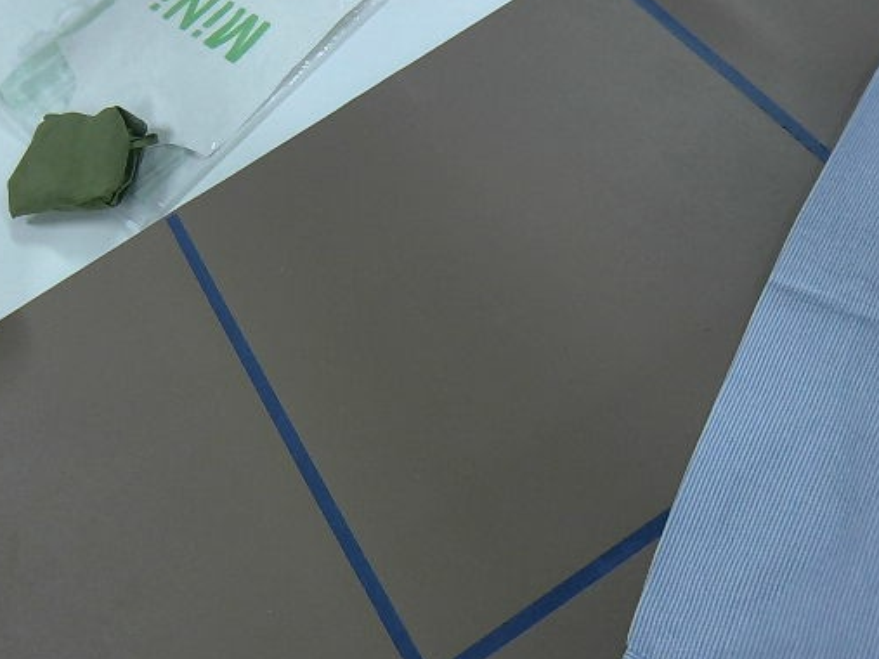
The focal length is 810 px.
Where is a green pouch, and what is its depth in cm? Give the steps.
Position in the image: (78, 163)
Endpoints: (17, 166), (142, 155)
Apparent span = sqrt((142 - 17)**2 + (166 - 155)**2) = 125 px
Real span ~ 12.8 cm
Distance from the camera = focal length * real span / apparent span = 810 * 12.8 / 125 = 82.9 cm
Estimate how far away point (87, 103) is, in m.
0.85
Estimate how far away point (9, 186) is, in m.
0.79
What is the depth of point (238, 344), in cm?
56.6
